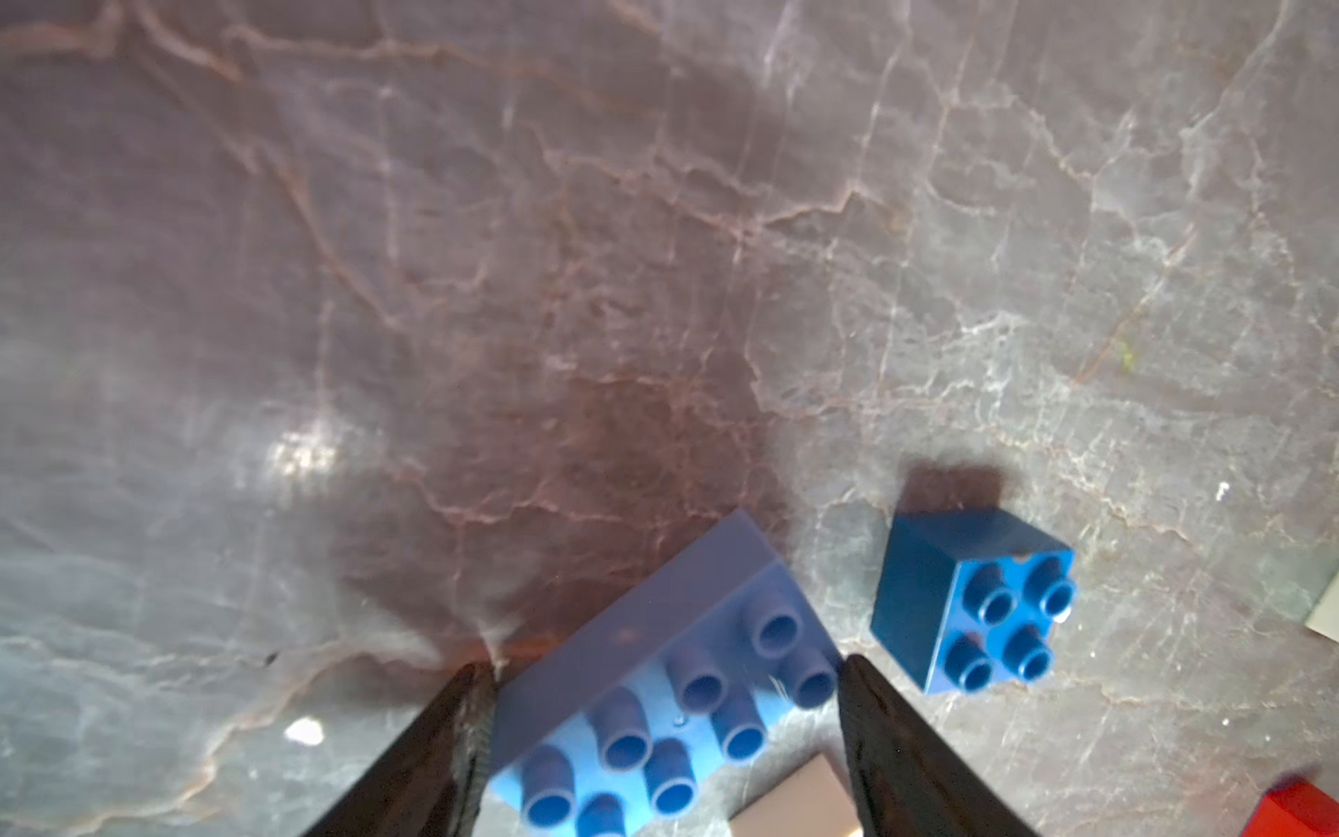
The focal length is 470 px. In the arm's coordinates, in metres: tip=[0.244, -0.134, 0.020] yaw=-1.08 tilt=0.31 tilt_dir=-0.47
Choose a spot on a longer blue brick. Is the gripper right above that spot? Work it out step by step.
Longer blue brick: at (622, 636)
Going straight down, the gripper lands at: (665, 683)
Gap right in the picture ≈ -0.009 m
Gap up in the picture ≈ 0.011 m
Picture right, in the arm's axes = (cos(yaw), sin(yaw)) = (cos(-1.08), sin(-1.08)) = (0.471, -0.882)
Picture up, in the arm's axes = (-sin(yaw), cos(yaw)) = (0.882, 0.471)
Move = gap right × picture right + gap up × picture up = -0.009 × (0.471, -0.882) + 0.011 × (0.882, 0.471) = (0.005, 0.013) m
Goal = tip + move = (0.244, -0.134) + (0.005, 0.013) = (0.249, -0.121) m
Distance to move = √(0.005² + 0.013²) = 0.014 m
Lined up (within 0.02 m)? 0.014 < 0.02, so yes
